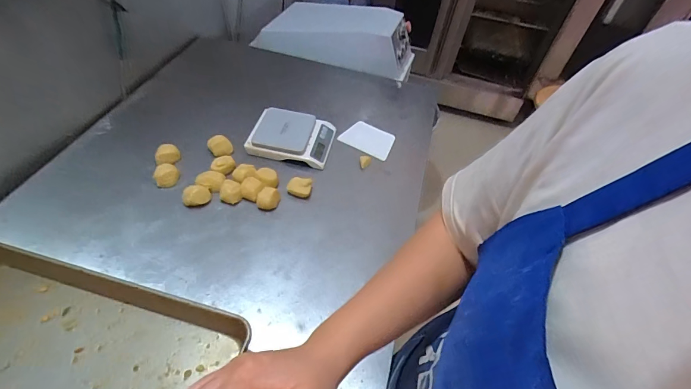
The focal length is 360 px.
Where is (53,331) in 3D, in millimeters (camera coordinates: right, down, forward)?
(-442, 207, 543)

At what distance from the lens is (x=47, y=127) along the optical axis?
841 mm

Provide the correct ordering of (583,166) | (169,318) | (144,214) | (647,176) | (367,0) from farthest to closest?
(367,0) > (144,214) > (169,318) > (583,166) > (647,176)

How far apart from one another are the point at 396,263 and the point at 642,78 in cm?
26.4

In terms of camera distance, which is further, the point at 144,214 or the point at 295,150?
the point at 295,150

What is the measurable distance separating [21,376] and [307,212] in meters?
0.498

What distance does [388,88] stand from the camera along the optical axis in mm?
1187

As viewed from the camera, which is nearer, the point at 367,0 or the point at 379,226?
the point at 379,226

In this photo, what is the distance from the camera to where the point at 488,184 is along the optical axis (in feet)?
1.088

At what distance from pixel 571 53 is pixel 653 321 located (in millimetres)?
2076

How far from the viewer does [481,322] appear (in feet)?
0.752

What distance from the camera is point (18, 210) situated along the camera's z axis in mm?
674

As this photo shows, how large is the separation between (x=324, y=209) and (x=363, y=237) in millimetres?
103

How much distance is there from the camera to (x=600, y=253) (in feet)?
0.630

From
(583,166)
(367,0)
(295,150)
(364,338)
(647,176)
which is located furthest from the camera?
(367,0)

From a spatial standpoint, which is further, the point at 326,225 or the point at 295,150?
the point at 295,150

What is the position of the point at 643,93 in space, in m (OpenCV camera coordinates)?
(0.169, -0.057, 0.204)

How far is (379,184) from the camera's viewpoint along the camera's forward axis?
0.841 m

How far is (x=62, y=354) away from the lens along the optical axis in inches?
20.58

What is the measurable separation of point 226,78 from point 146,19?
28.2 cm

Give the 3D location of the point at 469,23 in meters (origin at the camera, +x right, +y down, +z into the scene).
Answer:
(0.657, -0.906, 1.903)

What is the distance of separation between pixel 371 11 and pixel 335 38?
0.251 metres

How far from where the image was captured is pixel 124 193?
742 mm
